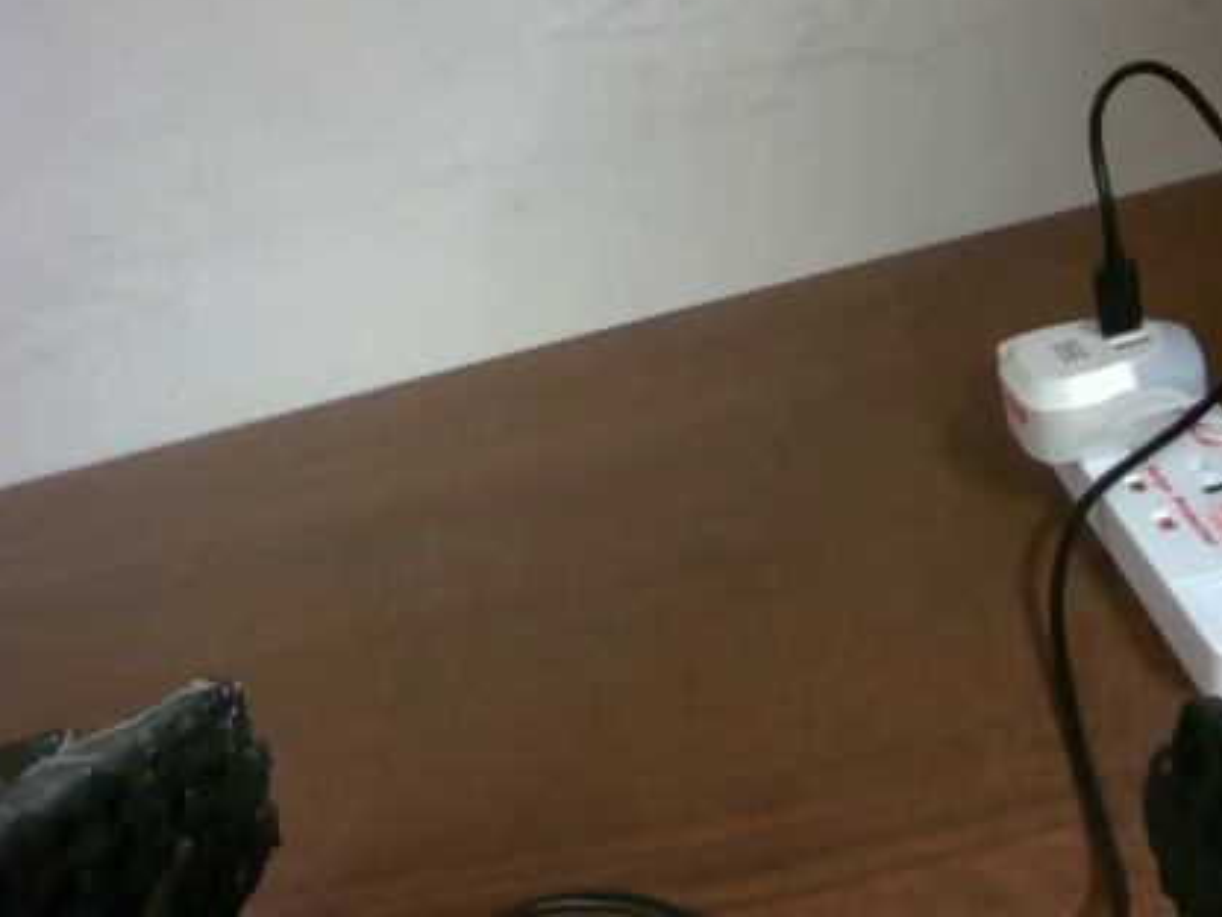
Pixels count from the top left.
Query: 100 millimeters wide hole, the white adapter at [1094, 389] pass or not
Reply YES or NO.
Result: YES
Query: Depth reading at the white adapter at [1094, 389]?
Result: 345 millimeters
